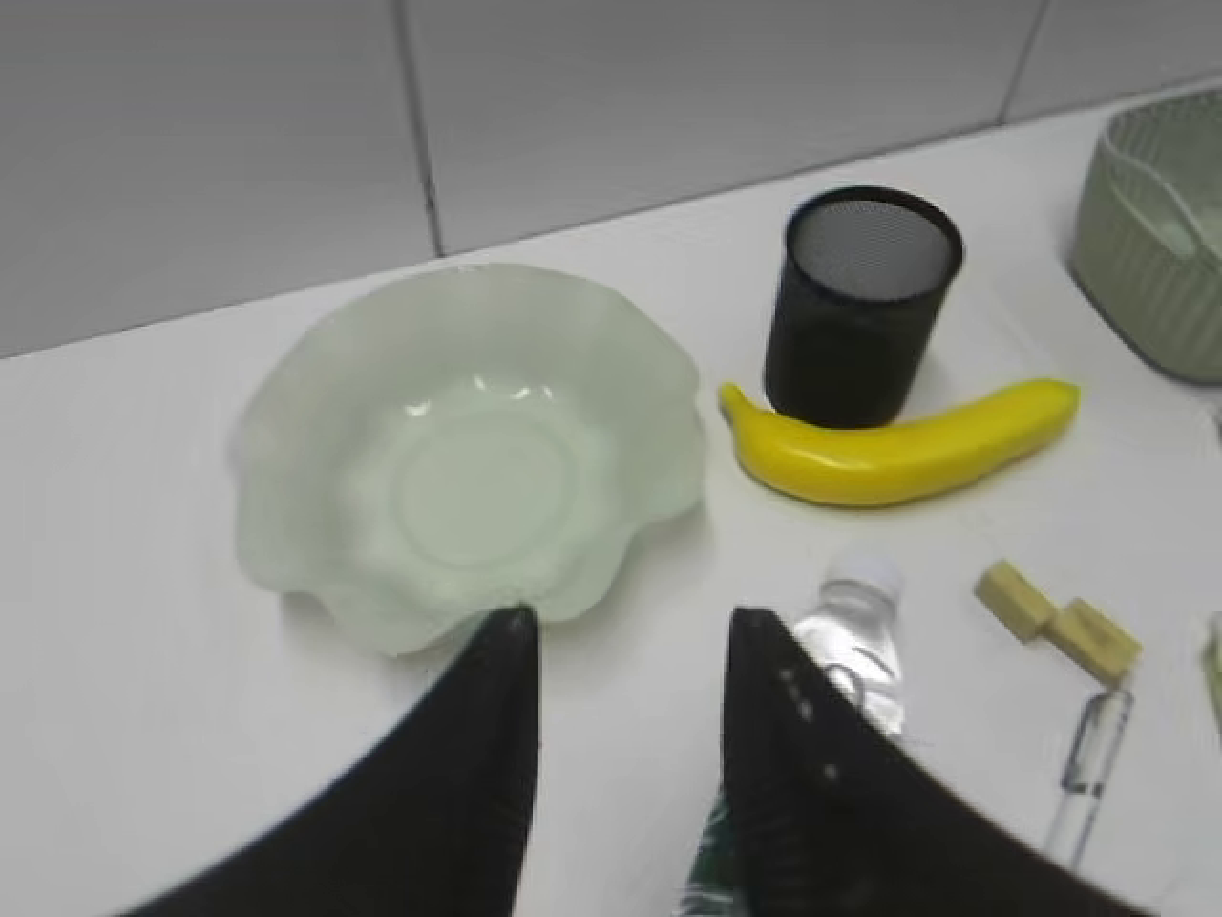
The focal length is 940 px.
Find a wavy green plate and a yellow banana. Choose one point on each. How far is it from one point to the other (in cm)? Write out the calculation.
Wavy green plate: at (463, 453), depth ≈ 47.9 cm
Yellow banana: at (898, 446), depth ≈ 43.9 cm
Difference across the image ≈ 21.0 cm
Depth difference = 47.9 - 43.9 = 4.0 cm
Distance = √(difference across the image² + depth difference²) = √(21.0² + 4.0²) = 21.4 cm
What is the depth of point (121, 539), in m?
0.455
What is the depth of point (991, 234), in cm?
57.6
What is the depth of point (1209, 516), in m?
0.447
